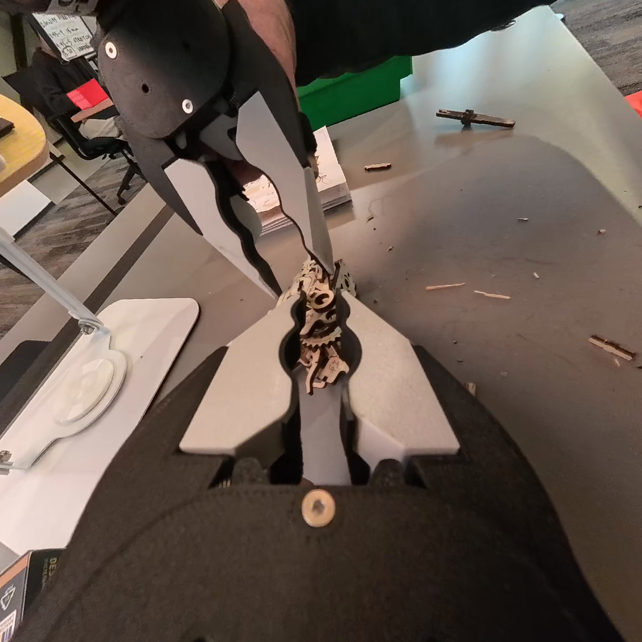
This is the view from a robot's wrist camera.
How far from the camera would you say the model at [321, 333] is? ~163 millimeters.
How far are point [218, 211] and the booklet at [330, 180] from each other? ~184 millimeters.
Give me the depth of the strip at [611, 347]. ~145 millimeters.
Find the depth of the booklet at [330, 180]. ~305 millimeters.
